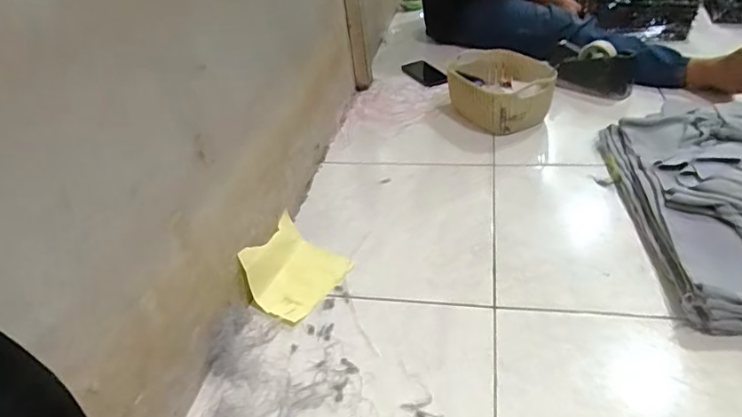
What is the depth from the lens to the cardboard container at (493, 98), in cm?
123.4
